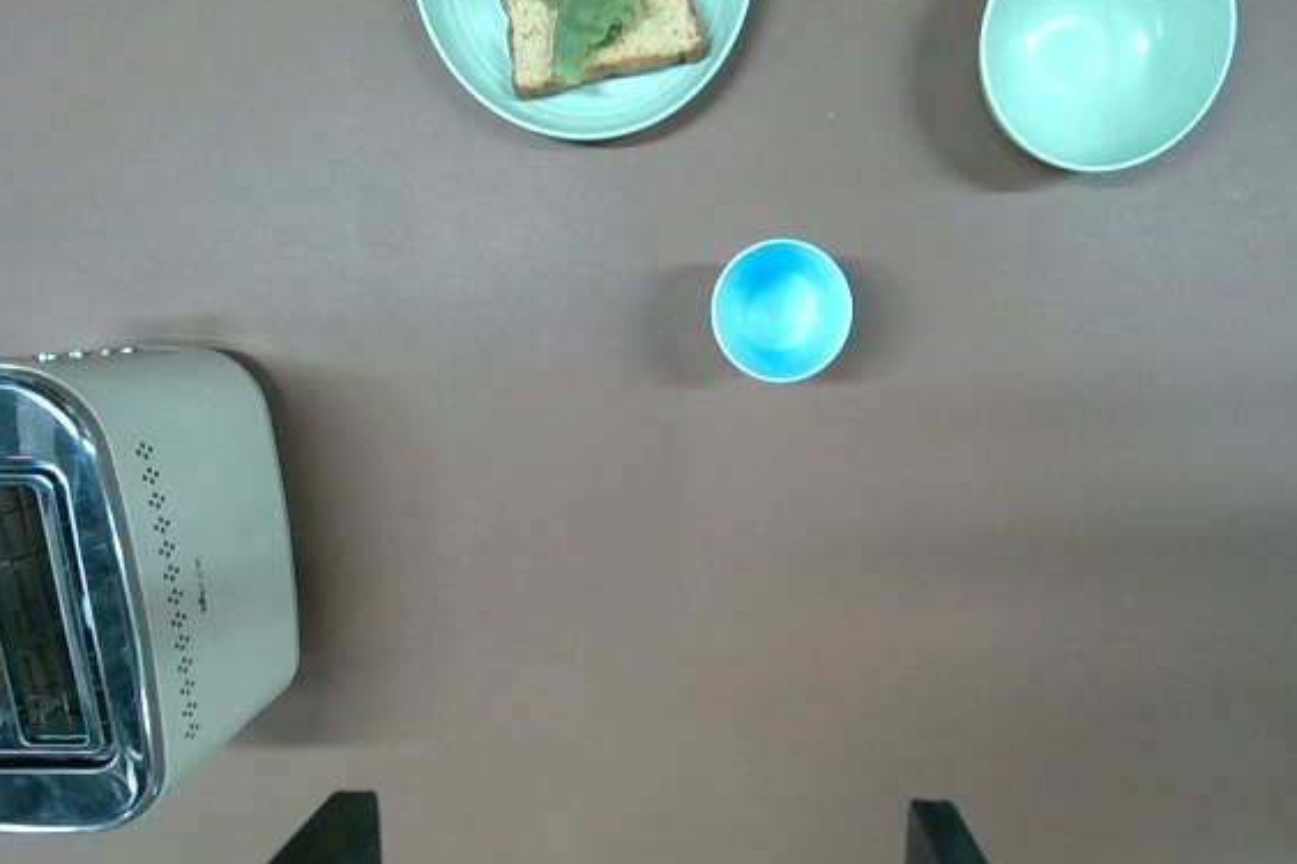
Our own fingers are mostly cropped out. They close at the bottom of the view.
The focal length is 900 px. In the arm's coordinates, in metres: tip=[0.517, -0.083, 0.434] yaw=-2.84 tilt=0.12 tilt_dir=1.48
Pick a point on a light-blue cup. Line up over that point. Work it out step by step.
Light-blue cup: pixel (779, 302)
Spot straight below the gripper: (717, 473)
Error right in the image ~ 0.042 m
Error up in the image ~ 0.111 m
Image right, in the arm's axes = (cos(yaw), sin(yaw)) = (cos(-2.84), sin(-2.84)) = (-0.955, -0.297)
Image up, in the arm's axes = (-sin(yaw), cos(yaw)) = (0.297, -0.955)
Move = error right * image right + error up * image up = 0.042 * (-0.955, -0.297) + 0.111 * (0.297, -0.955) = (-0.007, -0.118) m
Target = tip + move = (0.517, -0.083) + (-0.007, -0.118) = (0.510, -0.201) m
Length of the move = sqrt((-0.007)**2 + (-0.118)**2) = 0.118 m
Lined up already (within 0.02 m)? 0.118 >= 0.02, so no
